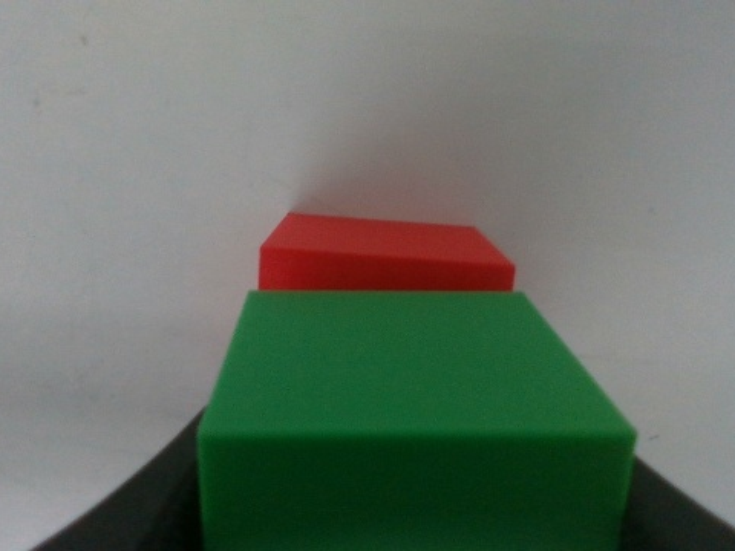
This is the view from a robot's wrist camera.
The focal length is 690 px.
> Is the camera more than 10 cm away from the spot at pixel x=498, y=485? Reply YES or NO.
NO
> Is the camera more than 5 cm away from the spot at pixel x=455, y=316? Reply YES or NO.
YES
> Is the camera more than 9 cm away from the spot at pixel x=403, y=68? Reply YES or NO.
YES
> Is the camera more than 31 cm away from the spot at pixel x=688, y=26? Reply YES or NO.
NO
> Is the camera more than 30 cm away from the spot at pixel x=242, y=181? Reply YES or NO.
NO
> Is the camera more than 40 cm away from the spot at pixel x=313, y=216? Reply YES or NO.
NO
